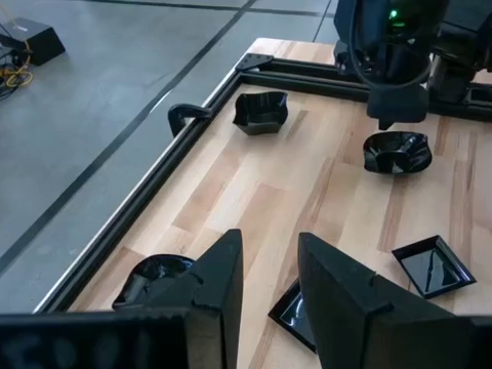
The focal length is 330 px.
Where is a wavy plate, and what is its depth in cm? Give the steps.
Pixel: (260, 111)
Edges: (236, 113), (287, 113)
Span in the image = 287 − 236 = 51 px
Actual span ≈ 8.6 cm
Distance = focal length × actual span ÷ span in the image = 330 × 8.6 ÷ 51 = 55.6 cm
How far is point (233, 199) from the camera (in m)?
0.48
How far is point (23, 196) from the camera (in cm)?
177.5
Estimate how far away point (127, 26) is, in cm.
302.2
